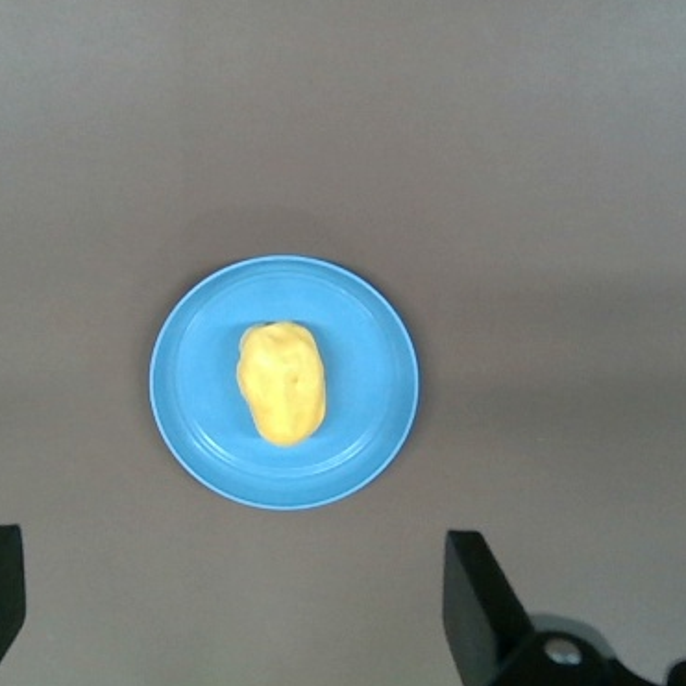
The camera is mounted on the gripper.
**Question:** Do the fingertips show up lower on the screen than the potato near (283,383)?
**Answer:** yes

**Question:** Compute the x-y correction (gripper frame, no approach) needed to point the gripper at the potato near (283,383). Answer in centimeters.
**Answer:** right: 1.1, down: 4.5

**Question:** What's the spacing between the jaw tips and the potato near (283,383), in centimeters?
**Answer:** 32.9

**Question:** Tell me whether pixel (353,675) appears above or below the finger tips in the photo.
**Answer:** below

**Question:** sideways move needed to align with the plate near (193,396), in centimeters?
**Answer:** left: 5.7

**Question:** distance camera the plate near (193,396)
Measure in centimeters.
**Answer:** 54.5

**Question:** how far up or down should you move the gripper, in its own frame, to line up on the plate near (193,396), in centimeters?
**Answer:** down: 6.8

